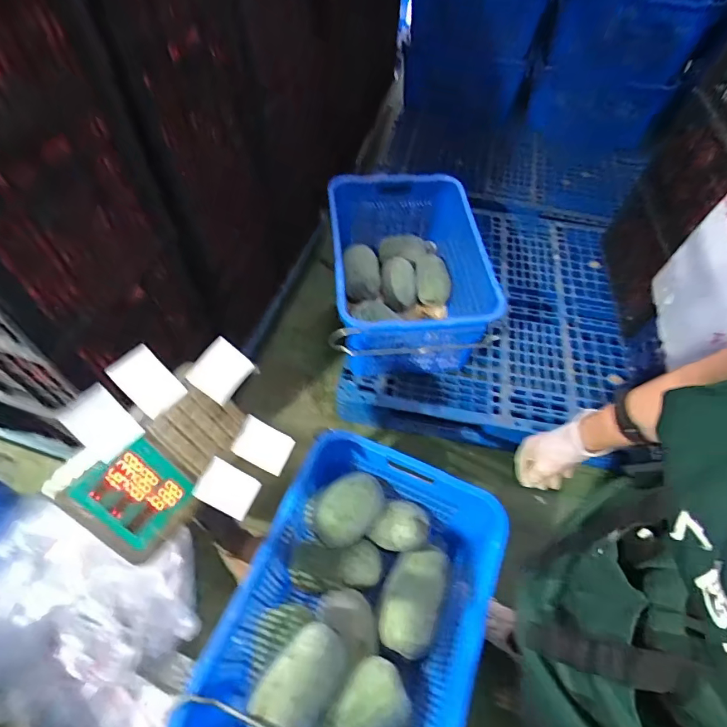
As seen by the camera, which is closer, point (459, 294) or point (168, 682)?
point (168, 682)

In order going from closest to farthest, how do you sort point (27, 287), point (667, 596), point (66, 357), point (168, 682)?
1. point (667, 596)
2. point (27, 287)
3. point (66, 357)
4. point (168, 682)

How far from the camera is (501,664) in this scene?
102.5 centimetres

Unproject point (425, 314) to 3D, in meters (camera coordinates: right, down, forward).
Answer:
(0.212, -0.166, 1.484)

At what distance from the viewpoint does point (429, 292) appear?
1422 millimetres

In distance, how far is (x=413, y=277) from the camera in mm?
1430

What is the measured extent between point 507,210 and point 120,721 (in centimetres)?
203.2

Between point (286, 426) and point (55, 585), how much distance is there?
667mm

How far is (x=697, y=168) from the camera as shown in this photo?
4.000 ft

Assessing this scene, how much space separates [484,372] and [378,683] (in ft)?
2.88

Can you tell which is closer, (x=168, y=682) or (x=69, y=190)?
(x=69, y=190)

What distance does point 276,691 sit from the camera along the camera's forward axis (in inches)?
28.62

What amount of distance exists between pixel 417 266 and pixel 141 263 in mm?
907

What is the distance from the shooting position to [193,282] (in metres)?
1.18

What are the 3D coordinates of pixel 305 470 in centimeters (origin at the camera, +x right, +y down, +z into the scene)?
(-12.5, 23.1, 93.6)

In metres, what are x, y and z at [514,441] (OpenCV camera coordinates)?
(0.455, 0.234, 1.307)

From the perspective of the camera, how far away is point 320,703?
73.9 cm

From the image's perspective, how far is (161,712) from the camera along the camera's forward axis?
95.0cm

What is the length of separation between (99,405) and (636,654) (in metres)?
0.62

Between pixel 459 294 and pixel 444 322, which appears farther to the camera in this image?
pixel 459 294

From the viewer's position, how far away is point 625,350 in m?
1.42

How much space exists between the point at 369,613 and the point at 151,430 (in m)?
0.59

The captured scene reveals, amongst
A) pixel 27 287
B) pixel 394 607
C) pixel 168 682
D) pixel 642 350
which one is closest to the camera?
pixel 27 287
